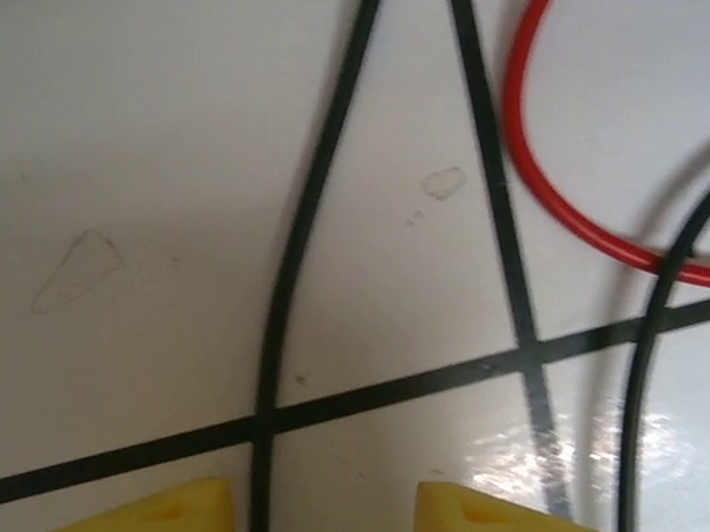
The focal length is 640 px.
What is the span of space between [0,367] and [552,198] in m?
0.087

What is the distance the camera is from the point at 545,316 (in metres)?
0.104

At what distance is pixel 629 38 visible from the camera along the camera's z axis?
10.3 centimetres

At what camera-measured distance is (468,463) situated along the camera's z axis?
10.4cm

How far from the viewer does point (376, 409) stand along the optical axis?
3.97 inches

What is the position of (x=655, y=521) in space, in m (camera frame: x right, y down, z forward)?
(0.051, 0.043, 0.110)

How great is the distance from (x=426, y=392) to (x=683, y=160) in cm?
5.5

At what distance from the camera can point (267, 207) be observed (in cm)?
9.6

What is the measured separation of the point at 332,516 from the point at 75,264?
2.20 inches

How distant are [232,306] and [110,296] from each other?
1.8 cm

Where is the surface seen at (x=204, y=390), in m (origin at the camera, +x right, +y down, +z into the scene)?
(-0.023, 0.019, 0.096)

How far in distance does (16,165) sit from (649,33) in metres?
0.098

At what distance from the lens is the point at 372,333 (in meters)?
0.100

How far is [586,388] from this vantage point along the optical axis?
4.18 inches

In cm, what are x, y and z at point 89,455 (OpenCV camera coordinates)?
(-4.0, 2.9, 9.4)

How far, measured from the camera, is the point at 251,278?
0.315 feet

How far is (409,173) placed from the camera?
0.099 m

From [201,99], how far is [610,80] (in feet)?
0.207
